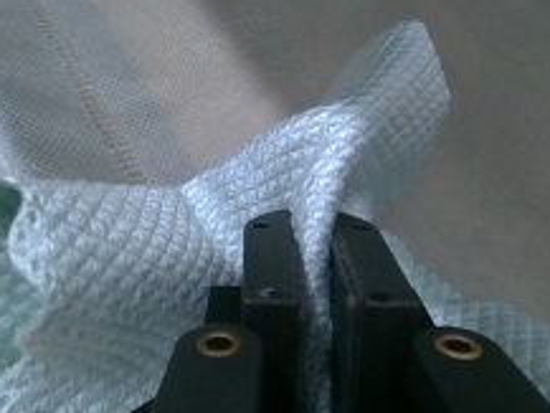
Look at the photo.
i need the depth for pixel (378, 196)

about 0.115 m

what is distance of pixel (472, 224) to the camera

about 0.136 m

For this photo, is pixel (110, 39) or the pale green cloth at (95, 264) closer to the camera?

the pale green cloth at (95, 264)

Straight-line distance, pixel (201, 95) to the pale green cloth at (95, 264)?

about 0.068 m

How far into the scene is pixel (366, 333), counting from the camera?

about 0.073 m

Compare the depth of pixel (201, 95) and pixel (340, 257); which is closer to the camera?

pixel (340, 257)

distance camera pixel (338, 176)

about 0.099 m

